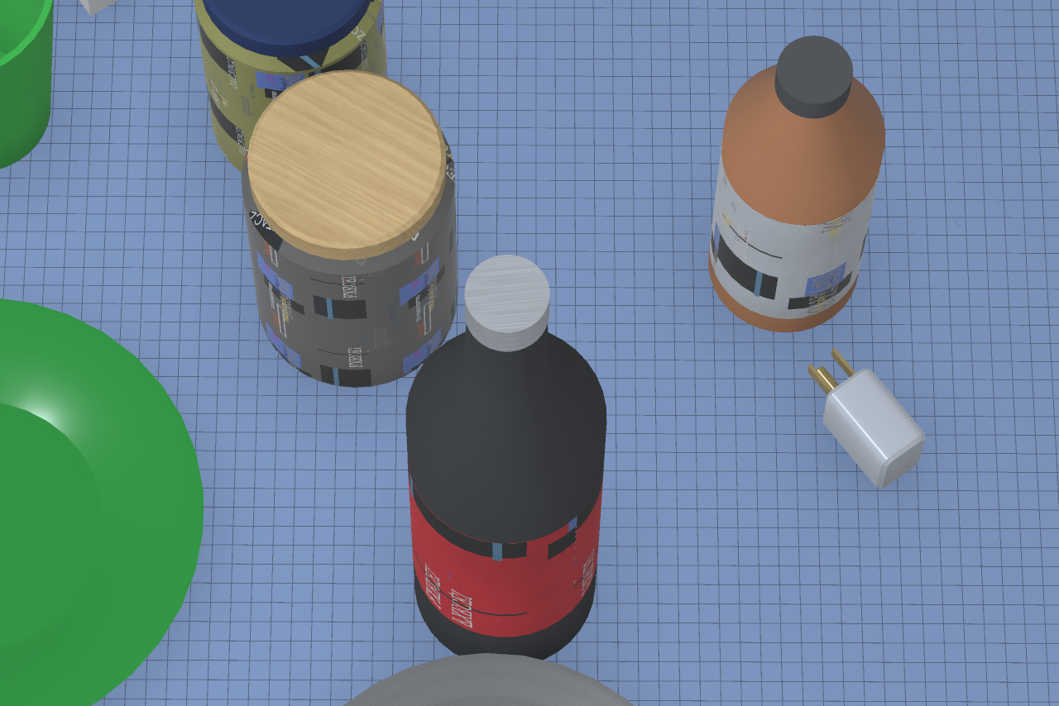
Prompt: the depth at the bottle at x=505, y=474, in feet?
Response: 4.9

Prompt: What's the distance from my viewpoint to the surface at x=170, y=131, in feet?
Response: 5.8

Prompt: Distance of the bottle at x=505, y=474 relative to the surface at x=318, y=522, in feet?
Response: 0.7

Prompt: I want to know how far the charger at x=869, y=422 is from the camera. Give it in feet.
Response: 5.5

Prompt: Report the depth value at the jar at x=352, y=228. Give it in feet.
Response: 5.2

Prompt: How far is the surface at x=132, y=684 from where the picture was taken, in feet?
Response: 5.5

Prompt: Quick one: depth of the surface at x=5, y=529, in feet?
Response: 5.6

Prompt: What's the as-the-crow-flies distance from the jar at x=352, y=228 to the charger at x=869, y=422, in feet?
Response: 0.8

